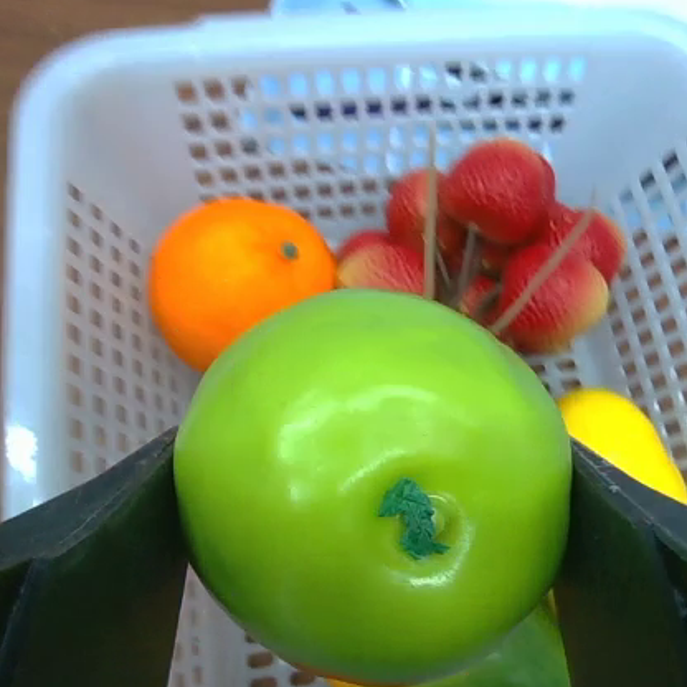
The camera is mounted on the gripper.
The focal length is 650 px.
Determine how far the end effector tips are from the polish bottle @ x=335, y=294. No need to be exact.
can't see any polish bottle
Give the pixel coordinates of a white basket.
x=40, y=293
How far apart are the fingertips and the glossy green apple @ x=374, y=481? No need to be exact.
2 inches
